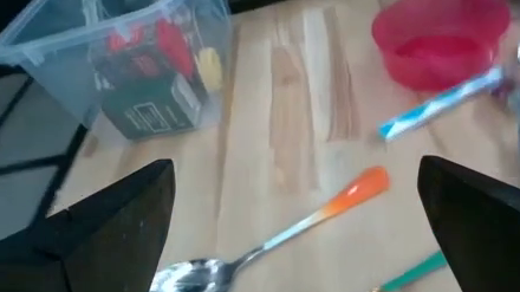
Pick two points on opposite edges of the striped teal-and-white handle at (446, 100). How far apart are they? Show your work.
Physical size: about 12.3 cm
Endpoints: (380, 135), (502, 72)
Size in pixels = sqrt((502 - 380)^2 + (135 - 72)^2) = 137 px
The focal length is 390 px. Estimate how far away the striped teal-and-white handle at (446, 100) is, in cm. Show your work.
Distance from the camera = focal length * physical size / size in pixels = 390 * 12.3 / 137 = 35.0 cm
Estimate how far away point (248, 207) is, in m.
0.323
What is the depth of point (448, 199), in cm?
9.2
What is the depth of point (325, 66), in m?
0.426
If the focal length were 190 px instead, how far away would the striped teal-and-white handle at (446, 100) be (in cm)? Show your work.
Distance from the camera = focal length * physical size / size in pixels = 190 * 12.3 / 137 = 17.1 cm
